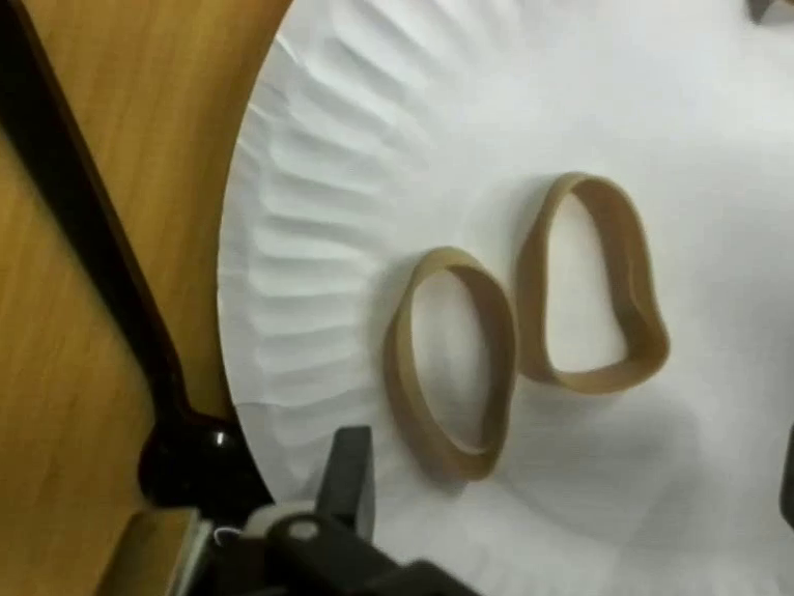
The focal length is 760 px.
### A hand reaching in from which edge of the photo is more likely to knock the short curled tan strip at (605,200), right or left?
right

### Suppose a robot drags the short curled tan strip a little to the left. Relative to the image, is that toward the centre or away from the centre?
toward the centre

